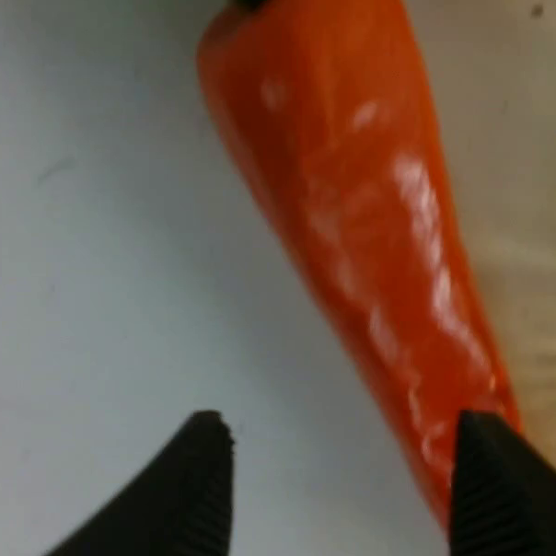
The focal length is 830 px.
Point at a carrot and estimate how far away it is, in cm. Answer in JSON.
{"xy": [311, 64], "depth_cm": 13.4}
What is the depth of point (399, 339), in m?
0.154
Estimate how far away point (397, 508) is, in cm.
19.1
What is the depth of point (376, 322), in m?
0.153
